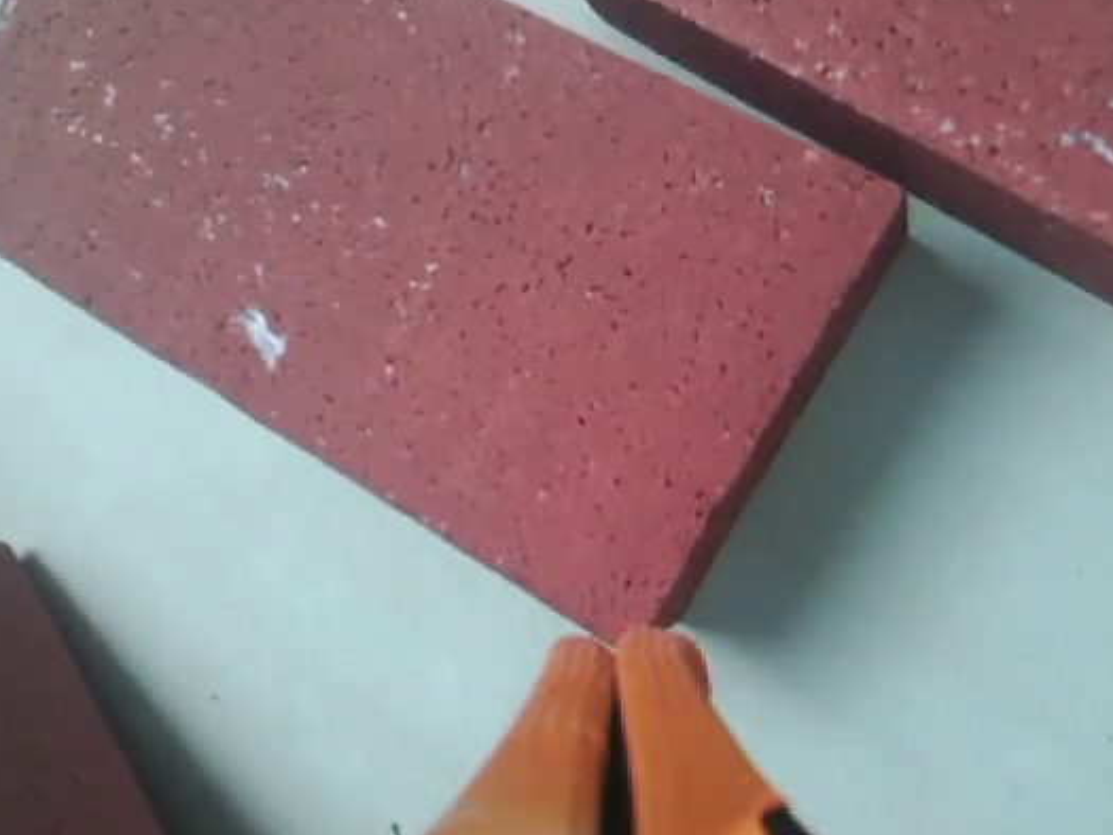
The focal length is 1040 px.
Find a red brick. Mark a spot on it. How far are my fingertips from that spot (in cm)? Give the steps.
Where the fingertips would meet: at (619, 711), depth ≈ 12.0 cm
Red brick: at (558, 287), depth ≈ 23.3 cm
Forward = object depth - fingertip depth = 23.3 - 12.0 = 11.3 cm
Right of the fingertips ≈ -1.4 cm
Down from the fingertips ≈ -6.5 cm
Total distance = sqrt(forward^2 + right^2 + down^2) = sqrt(11.3^2 + (-1.4)^2 + (-6.5)^2) = 13.1 cm
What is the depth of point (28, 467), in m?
0.34
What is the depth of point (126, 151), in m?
0.27
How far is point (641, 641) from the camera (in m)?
0.11
